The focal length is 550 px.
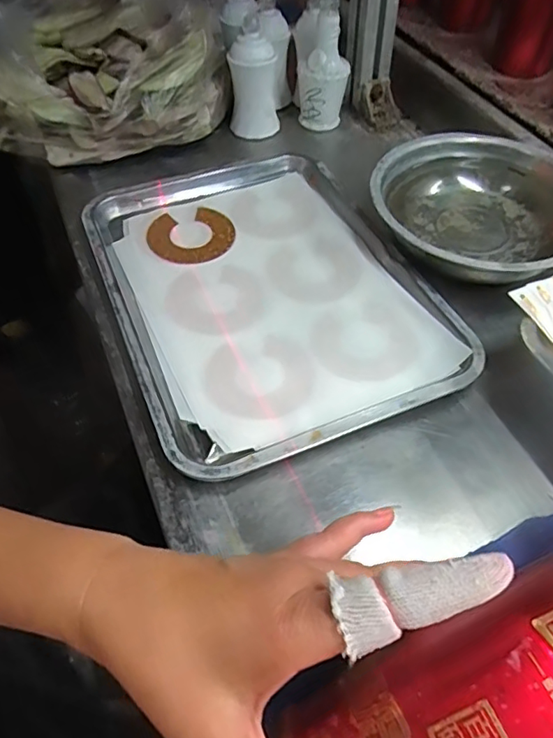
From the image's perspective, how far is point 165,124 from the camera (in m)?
0.59

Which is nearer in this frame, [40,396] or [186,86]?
[186,86]

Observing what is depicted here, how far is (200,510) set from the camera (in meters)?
0.36

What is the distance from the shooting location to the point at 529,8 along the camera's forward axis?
0.67 meters

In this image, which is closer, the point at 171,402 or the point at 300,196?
the point at 171,402

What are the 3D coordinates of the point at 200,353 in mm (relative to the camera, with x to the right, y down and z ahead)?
(-63, -13, 447)

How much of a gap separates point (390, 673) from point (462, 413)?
235mm

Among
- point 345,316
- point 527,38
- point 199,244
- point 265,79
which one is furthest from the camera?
point 527,38

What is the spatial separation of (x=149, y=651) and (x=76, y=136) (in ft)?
1.79

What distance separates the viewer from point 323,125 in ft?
2.21

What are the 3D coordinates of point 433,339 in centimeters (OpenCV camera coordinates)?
(12.9, -2.4, 44.8)

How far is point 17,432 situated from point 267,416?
0.59 m

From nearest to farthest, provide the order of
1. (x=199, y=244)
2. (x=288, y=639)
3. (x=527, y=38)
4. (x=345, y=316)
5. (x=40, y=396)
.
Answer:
(x=288, y=639) < (x=345, y=316) < (x=199, y=244) < (x=527, y=38) < (x=40, y=396)

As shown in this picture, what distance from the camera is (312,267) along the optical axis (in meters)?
0.51

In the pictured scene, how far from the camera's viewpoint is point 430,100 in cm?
70.8

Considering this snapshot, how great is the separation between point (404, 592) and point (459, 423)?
0.23 m

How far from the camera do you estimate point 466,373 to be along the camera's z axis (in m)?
0.41

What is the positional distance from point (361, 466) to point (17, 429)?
64.9cm

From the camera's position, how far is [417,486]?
38.0 cm

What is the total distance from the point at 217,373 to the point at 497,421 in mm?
219

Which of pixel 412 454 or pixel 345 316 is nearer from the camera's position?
pixel 412 454

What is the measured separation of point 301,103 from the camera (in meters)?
0.66

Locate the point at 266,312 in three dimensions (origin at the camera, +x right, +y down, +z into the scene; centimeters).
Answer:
(-0.9, -4.9, 47.3)
